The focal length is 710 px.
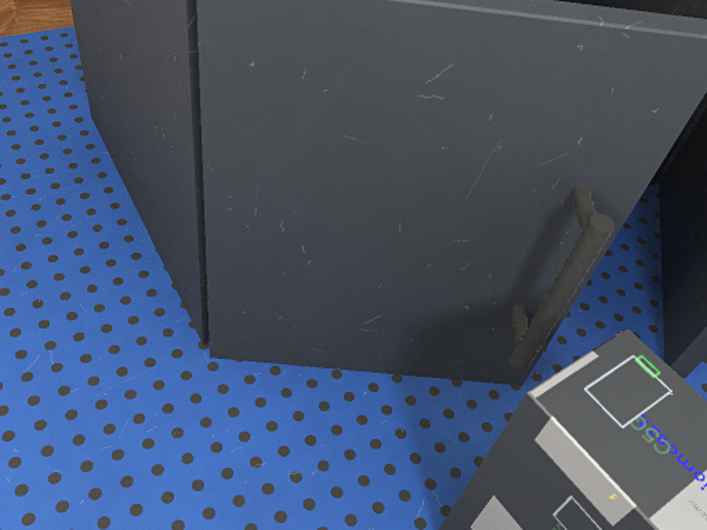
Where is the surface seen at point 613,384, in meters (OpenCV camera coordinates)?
(0.104, 0.048, 0.286)

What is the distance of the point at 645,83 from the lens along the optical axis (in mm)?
292

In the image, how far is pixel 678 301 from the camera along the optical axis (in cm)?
50.6

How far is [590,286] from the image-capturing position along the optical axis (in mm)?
540

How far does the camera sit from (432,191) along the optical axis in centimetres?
33.8

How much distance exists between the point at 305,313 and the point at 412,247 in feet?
0.27

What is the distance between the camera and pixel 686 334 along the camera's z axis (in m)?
0.48

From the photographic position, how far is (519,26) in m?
0.27

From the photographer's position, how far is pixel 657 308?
1.754 feet

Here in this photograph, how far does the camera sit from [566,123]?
307 millimetres

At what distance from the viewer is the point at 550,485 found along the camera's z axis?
289 mm

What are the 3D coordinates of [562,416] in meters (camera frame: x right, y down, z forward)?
(0.080, 0.058, 0.273)

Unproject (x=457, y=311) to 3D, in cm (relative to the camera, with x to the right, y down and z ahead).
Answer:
(6.0, 2.7, 40.8)
